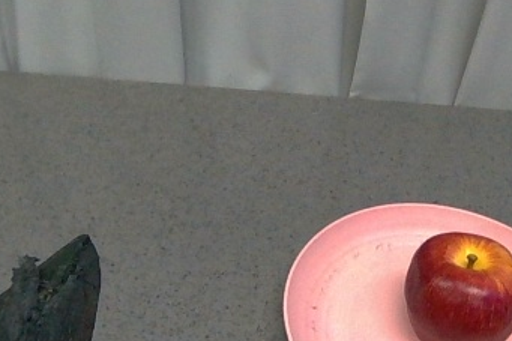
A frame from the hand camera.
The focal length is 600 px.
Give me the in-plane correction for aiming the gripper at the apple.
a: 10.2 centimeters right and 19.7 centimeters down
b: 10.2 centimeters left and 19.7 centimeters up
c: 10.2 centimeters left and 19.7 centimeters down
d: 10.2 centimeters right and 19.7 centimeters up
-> a: 10.2 centimeters right and 19.7 centimeters down
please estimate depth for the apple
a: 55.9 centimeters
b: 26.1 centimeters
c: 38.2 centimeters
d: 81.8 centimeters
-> c: 38.2 centimeters
